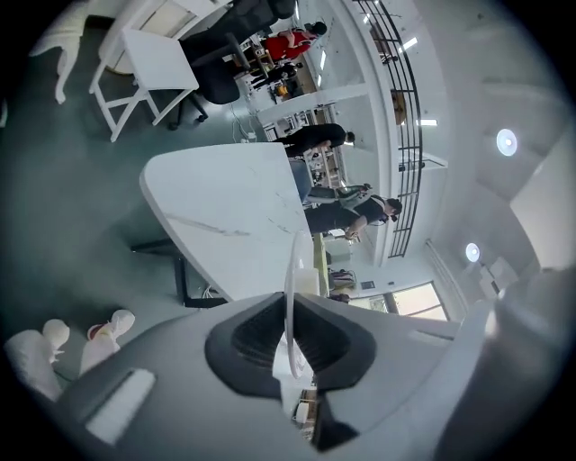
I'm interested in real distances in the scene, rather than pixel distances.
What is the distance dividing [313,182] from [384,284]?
4203 mm

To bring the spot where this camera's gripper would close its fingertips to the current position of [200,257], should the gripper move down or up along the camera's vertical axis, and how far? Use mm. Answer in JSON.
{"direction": "up", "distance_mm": 22}

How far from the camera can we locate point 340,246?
5.149 meters

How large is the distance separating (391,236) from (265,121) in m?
4.576

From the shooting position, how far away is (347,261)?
5.046 meters

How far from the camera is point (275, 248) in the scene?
0.329 metres

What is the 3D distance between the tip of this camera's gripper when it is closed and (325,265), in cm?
191.0

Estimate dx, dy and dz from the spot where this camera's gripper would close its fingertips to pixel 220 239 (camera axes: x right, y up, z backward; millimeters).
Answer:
(-94, 38, -55)

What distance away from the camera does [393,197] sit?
288.1cm

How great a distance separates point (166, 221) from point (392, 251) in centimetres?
581.9

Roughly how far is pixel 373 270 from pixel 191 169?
5660mm

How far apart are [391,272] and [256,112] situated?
20.242 feet

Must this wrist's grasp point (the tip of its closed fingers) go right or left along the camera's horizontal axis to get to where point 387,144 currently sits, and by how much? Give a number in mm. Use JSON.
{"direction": "right", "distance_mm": 2125}

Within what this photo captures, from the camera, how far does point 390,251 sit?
424.0cm

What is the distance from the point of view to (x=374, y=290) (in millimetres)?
3948

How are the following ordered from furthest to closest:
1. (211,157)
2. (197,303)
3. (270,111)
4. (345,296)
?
(345,296) → (270,111) → (197,303) → (211,157)

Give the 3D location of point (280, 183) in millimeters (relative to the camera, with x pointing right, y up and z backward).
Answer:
(-23, 158, -469)

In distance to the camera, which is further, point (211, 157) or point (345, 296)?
point (345, 296)

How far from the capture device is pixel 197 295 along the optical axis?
0.772 meters

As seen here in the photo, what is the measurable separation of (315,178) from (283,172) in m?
3.017

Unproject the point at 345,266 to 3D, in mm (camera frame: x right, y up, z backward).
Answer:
(2261, -1527, -4935)

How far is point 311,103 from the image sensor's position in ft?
6.445

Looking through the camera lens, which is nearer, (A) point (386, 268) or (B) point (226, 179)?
(B) point (226, 179)

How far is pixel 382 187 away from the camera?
285.9 centimetres

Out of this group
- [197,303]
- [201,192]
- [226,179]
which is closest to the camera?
[201,192]

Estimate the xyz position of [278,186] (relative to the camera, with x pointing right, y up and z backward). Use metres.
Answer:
(-0.028, 0.137, -0.443)
